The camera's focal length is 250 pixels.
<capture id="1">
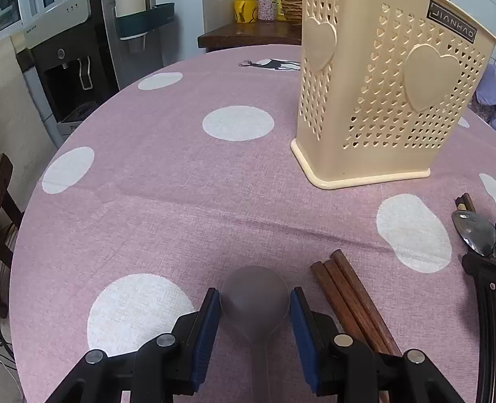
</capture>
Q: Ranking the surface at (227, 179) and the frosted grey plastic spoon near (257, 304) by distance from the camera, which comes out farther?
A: The surface at (227, 179).
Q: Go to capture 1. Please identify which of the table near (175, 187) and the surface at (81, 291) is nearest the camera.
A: The surface at (81, 291).
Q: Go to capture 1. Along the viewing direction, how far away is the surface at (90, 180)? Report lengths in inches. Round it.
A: About 7 inches.
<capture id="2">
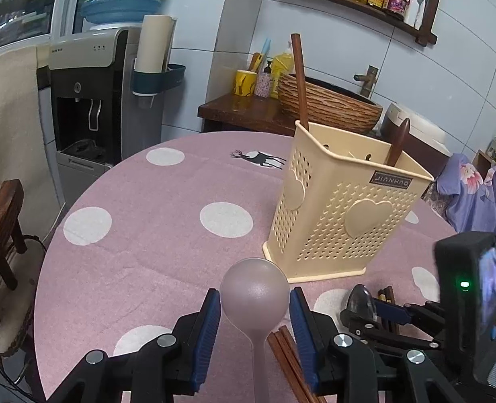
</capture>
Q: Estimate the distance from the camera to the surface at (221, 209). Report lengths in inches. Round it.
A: About 13 inches.
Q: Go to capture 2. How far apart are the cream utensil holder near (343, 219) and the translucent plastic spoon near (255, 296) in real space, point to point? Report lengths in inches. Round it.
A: About 5 inches.
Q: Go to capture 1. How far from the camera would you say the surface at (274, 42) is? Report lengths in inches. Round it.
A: About 22 inches.
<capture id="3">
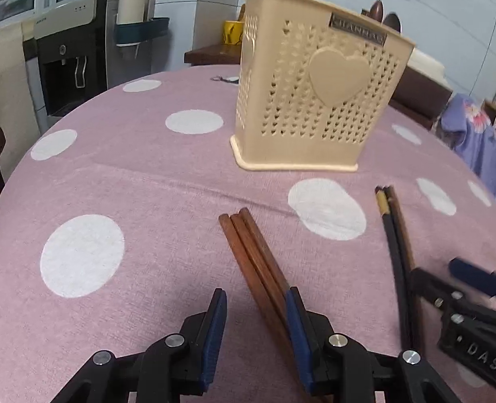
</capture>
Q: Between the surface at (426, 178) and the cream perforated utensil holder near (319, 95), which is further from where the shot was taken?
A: The surface at (426, 178).
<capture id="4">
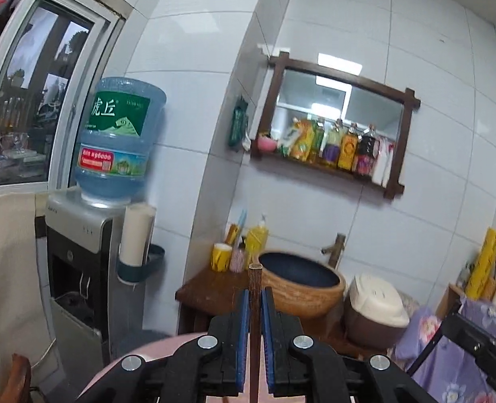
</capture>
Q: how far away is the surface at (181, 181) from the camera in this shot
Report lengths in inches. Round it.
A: About 33 inches.
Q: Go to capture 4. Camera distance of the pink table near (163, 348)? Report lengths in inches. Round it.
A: About 20 inches.
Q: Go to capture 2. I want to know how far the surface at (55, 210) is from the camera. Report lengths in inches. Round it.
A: About 31 inches.
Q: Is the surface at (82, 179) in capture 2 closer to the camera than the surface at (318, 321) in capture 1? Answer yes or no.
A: No.
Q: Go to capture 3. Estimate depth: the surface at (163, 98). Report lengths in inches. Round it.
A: About 13 inches.
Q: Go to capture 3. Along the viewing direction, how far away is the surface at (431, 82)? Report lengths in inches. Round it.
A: About 19 inches.
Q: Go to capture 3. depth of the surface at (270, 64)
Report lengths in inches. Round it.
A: About 6 inches.
